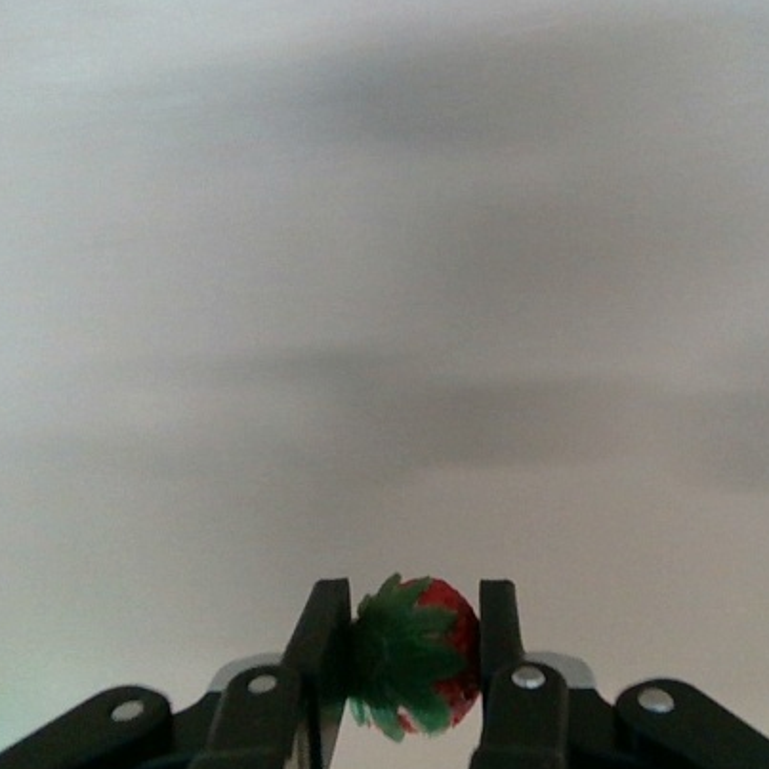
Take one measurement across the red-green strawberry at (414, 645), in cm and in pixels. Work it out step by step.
Physical size: about 3.0 cm
Endpoints: (414, 579), (414, 731)
Size in pixels = 731 - 579 = 152 px
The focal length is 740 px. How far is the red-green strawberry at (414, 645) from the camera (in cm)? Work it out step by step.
Depth = focal length * physical size / size in pixels = 740 * 3.0 / 152 = 14.6 cm
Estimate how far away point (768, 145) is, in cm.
19.3
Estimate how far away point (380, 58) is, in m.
0.211
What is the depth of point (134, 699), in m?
0.110
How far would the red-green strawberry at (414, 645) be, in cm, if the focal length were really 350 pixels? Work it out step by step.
Depth = focal length * physical size / size in pixels = 350 * 3.0 / 152 = 6.9 cm
